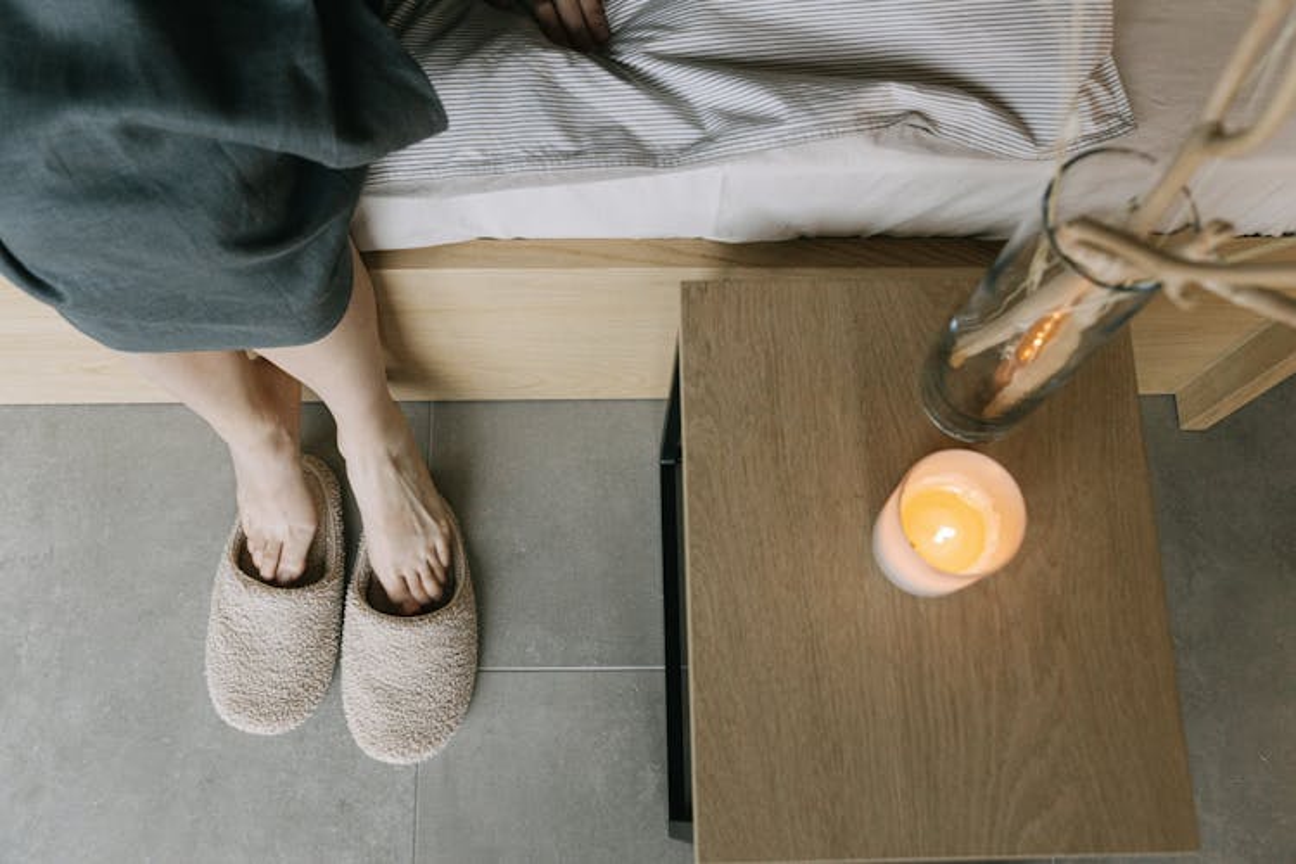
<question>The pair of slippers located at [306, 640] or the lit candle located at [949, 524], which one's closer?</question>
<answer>the lit candle</answer>
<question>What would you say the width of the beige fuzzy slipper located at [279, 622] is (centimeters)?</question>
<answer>10.3 centimeters</answer>
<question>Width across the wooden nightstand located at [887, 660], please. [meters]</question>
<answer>0.310 meters</answer>
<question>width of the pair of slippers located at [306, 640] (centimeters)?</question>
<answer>21.7 centimeters</answer>
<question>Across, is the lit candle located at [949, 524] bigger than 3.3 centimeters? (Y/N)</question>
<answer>Y</answer>
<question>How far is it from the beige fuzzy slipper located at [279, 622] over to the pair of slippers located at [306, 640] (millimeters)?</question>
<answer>26 millimeters</answer>
